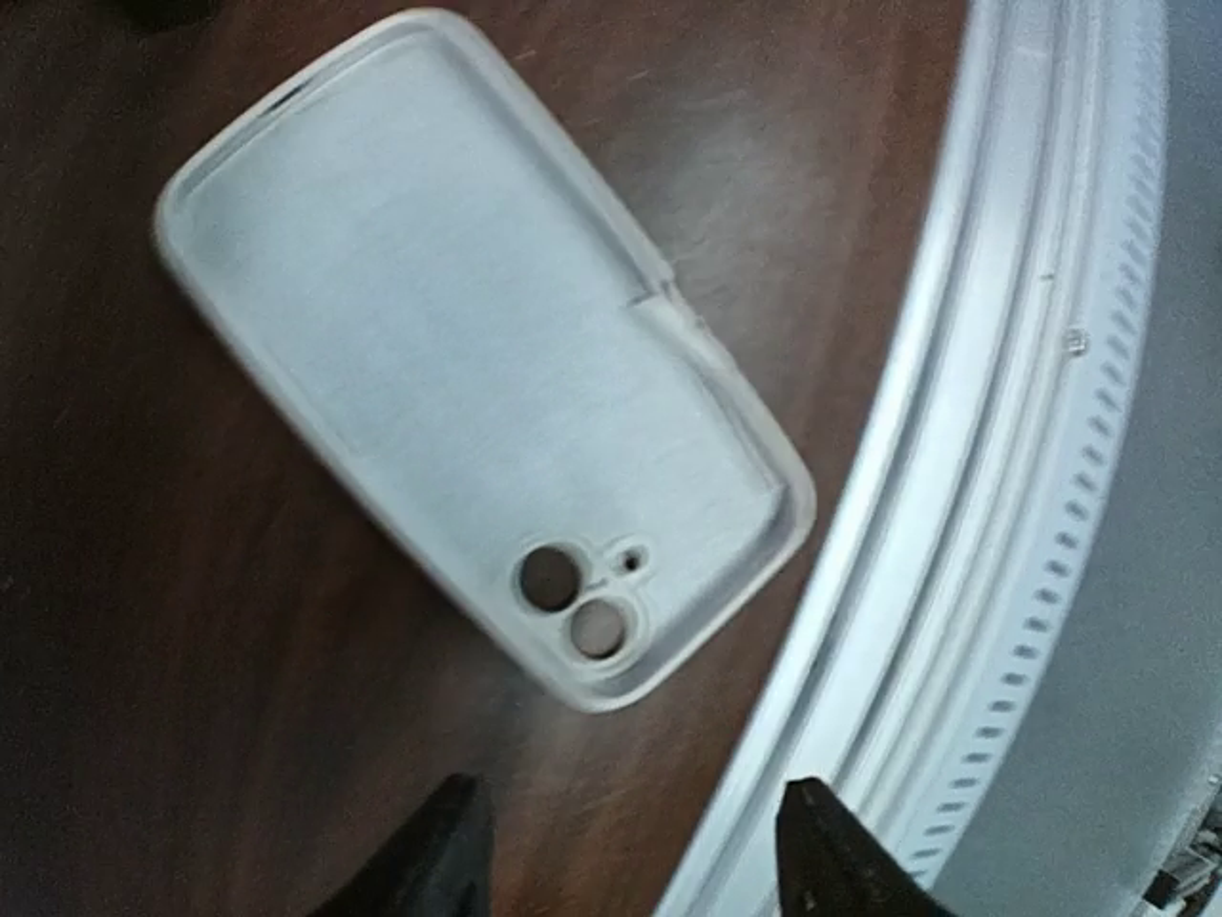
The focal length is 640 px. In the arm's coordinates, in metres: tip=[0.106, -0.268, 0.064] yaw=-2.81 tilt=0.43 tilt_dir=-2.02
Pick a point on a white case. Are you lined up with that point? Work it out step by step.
White case: at (409, 256)
Spot straight below the gripper: (561, 674)
Offset right in the picture ~ -0.032 m
Offset up in the picture ~ 0.095 m
Picture right, in the arm's axes = (cos(yaw), sin(yaw)) = (cos(-2.81), sin(-2.81)) = (-0.946, -0.326)
Picture up, in the arm's axes = (-sin(yaw), cos(yaw)) = (0.326, -0.946)
Move = offset right * picture right + offset up * picture up = -0.032 * (-0.946, -0.326) + 0.095 * (0.326, -0.946) = (0.061, -0.079) m
Target = tip + move = (0.106, -0.268) + (0.061, -0.079) = (0.167, -0.347) m
Distance to move = sqrt(0.061**2 + (-0.079)**2) = 0.100 m
Lined up (within 0.02 m)? 0.100 >= 0.02, so no
